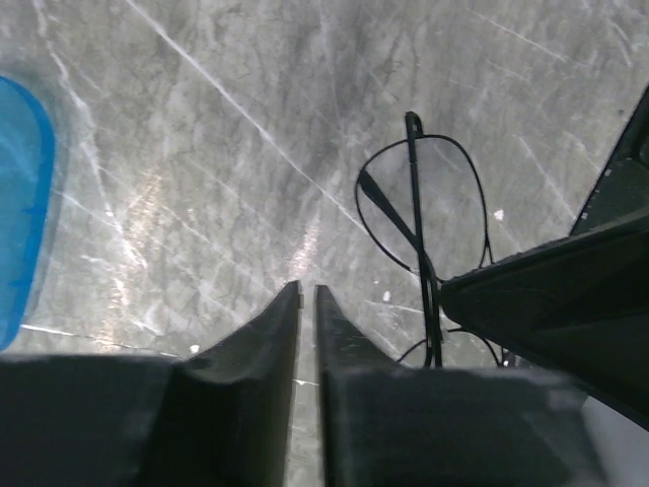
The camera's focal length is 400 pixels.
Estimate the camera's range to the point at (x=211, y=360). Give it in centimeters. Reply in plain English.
Close to 7.8 cm.
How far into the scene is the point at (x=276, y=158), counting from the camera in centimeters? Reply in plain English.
24.9 cm from the camera.
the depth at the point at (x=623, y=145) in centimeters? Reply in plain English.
Around 31.4 cm.
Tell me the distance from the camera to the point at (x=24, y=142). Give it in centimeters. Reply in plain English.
Around 21.2 cm.
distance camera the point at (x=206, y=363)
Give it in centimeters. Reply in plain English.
About 7.5 cm.
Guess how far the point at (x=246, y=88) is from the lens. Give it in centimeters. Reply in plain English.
Roughly 23.3 cm from the viewpoint.
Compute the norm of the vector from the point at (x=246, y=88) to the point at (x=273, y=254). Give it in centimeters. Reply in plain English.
Best guess: 10.5 cm.
